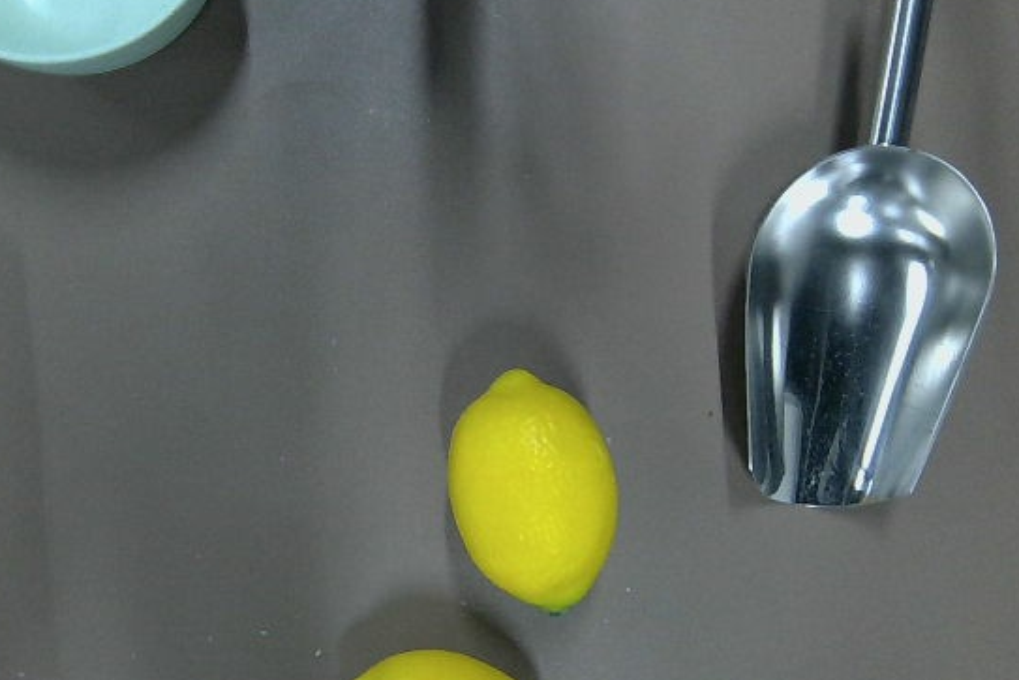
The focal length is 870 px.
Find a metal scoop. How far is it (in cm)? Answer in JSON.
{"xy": [873, 256], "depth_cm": 35.1}
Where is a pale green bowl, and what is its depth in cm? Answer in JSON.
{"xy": [60, 0], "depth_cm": 37.0}
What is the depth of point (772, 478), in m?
0.368
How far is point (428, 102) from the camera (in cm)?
37.9
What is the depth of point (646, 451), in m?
0.374
